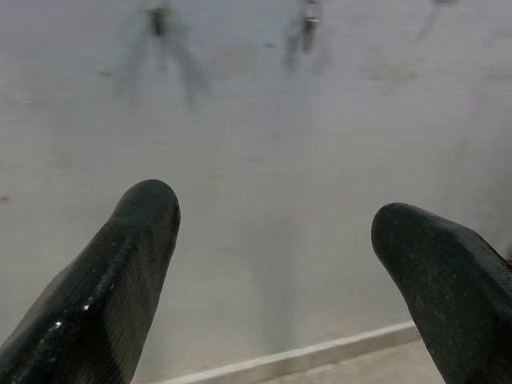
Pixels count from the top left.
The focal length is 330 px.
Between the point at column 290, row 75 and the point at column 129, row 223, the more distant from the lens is the point at column 290, row 75.
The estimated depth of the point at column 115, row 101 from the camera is 470 millimetres.
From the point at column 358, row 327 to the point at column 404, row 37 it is 742 millimetres.
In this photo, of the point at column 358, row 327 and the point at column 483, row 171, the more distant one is the point at column 358, row 327.
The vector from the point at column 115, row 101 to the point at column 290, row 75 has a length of 272 millimetres.
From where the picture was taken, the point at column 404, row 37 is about 538 millimetres away.
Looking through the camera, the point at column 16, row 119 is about 447 millimetres away.
